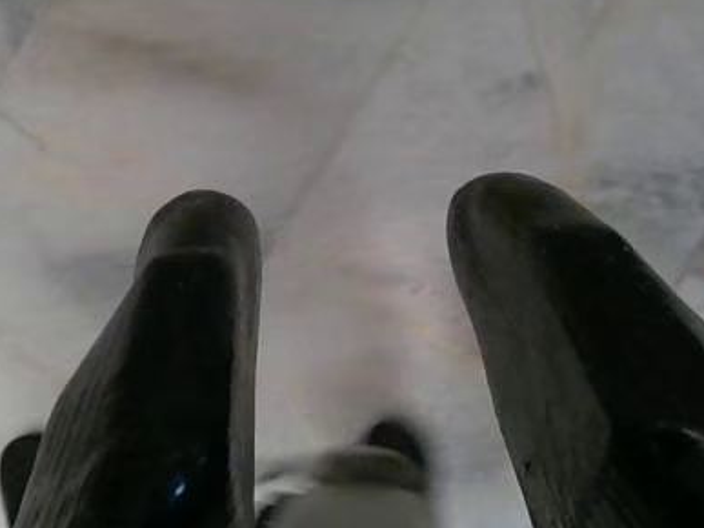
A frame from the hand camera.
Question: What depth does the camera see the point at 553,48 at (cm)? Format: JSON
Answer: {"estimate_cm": 67.4}

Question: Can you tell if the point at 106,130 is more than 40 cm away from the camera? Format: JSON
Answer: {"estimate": true}

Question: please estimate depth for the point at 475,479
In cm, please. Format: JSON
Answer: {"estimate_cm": 65.1}

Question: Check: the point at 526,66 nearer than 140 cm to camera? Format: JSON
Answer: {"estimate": true}

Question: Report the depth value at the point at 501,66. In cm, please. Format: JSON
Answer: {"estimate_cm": 67.4}

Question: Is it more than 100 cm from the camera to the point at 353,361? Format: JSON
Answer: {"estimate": false}

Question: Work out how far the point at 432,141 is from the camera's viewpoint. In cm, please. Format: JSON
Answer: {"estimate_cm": 66.9}

